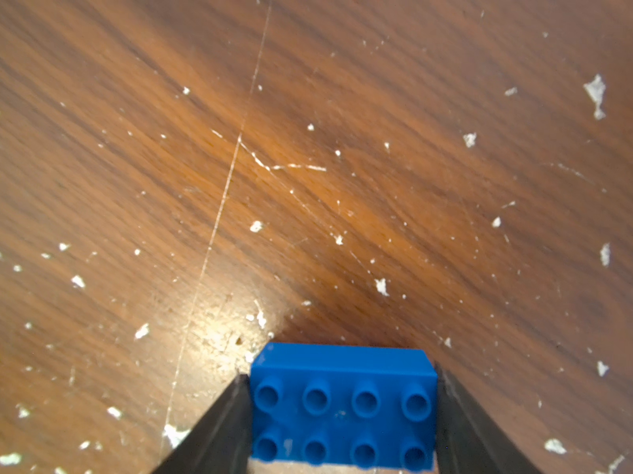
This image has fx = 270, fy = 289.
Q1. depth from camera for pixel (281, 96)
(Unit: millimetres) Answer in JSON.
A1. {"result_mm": 108}

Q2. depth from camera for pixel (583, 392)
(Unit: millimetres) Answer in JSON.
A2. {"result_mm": 102}

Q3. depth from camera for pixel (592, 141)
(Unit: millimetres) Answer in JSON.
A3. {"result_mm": 100}

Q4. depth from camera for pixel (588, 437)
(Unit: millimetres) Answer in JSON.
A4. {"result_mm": 102}

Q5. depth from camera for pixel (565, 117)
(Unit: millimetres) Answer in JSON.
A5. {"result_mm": 100}

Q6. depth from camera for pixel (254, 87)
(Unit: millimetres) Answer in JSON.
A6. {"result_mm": 108}

